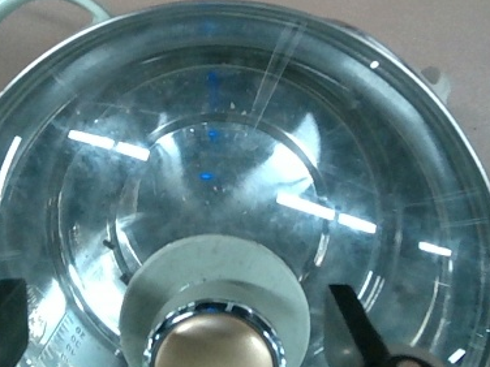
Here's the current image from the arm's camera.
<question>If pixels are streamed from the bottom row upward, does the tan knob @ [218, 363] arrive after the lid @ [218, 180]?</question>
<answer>no</answer>
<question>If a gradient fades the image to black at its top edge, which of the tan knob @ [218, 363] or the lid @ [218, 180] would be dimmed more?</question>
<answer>the lid</answer>
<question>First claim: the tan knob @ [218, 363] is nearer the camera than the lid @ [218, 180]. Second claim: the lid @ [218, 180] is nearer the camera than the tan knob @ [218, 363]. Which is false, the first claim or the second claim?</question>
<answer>the second claim</answer>
